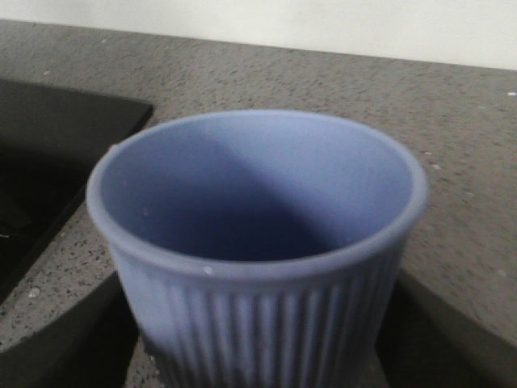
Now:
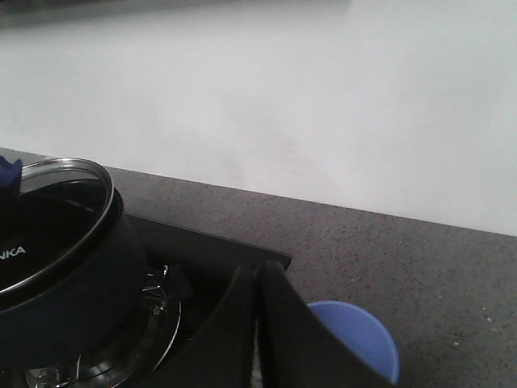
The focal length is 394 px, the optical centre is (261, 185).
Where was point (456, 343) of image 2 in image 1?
hidden
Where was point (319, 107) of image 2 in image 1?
out of view
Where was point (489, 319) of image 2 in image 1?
[436, 166]
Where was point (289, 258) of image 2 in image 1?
[152, 108]
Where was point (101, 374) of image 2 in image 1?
out of view
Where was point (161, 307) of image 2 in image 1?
out of view
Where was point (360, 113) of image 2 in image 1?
out of view
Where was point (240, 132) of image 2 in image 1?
out of view
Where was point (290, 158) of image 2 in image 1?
out of view
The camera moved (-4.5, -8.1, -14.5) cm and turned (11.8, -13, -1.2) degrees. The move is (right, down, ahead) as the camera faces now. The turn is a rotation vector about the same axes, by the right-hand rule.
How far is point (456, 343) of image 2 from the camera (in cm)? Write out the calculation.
Match in image 1: hidden, so can't triangulate
Estimated depth ≈ 34.3 cm
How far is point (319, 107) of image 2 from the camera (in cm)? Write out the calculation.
Match in image 1: out of view, so can't triangulate
Estimated depth ≈ 45.1 cm
